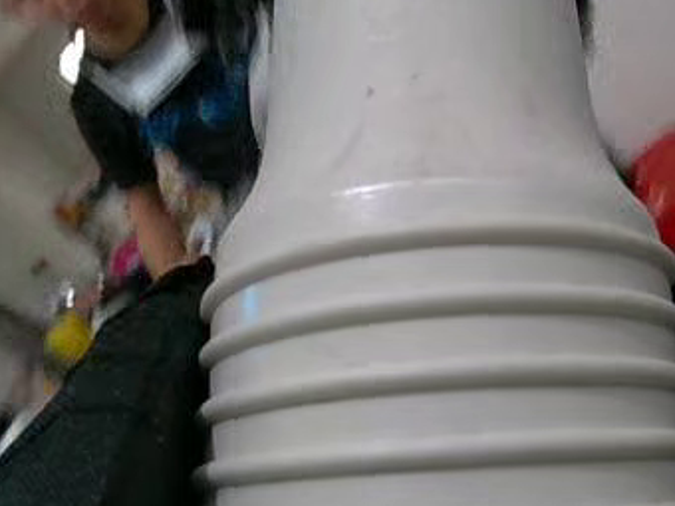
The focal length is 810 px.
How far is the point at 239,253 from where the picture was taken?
77mm

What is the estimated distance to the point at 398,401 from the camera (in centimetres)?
6.4

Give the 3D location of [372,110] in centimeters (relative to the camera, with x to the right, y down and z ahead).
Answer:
(0.3, -1.3, 7.4)

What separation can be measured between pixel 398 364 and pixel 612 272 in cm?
2.2

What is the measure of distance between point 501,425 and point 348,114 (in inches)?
1.25

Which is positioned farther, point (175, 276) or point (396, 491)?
point (175, 276)

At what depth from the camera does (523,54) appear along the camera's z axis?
77 mm

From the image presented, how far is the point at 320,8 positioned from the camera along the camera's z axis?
8.2cm

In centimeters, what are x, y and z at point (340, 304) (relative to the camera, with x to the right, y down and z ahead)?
(0.0, 0.4, 6.6)

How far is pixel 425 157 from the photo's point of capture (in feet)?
0.232

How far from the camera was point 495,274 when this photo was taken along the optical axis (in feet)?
0.217

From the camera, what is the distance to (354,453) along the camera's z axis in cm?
6.3

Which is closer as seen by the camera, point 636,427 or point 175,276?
point 636,427

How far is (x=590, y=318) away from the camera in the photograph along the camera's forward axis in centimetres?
6.7

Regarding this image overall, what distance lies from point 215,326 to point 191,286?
0.037 feet

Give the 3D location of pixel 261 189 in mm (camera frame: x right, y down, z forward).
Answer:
(-8, -6, 81)

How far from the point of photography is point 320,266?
70mm

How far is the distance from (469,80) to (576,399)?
31 millimetres

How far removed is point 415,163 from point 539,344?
0.74 inches
